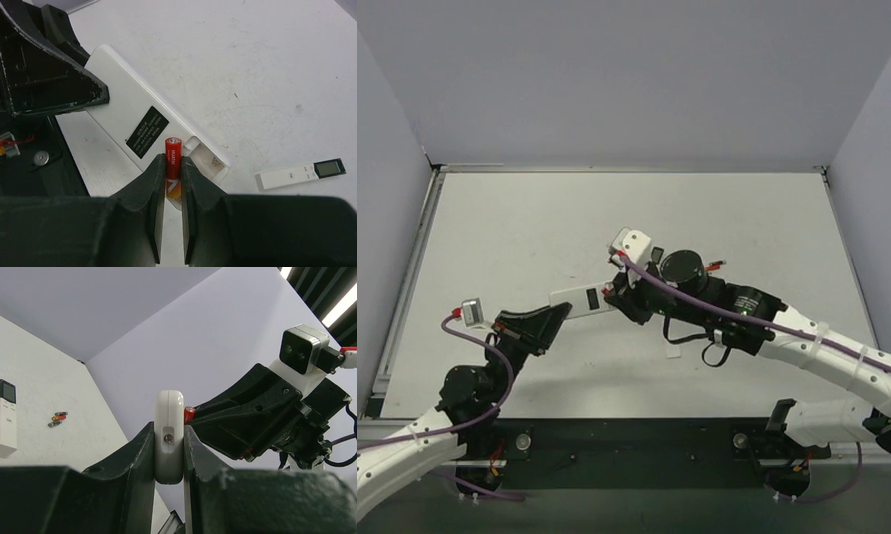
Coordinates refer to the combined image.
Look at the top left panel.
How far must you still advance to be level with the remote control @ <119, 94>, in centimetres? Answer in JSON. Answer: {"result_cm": 3.9}
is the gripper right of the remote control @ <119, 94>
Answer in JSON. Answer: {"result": true}
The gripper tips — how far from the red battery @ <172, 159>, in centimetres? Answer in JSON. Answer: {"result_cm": 1.0}
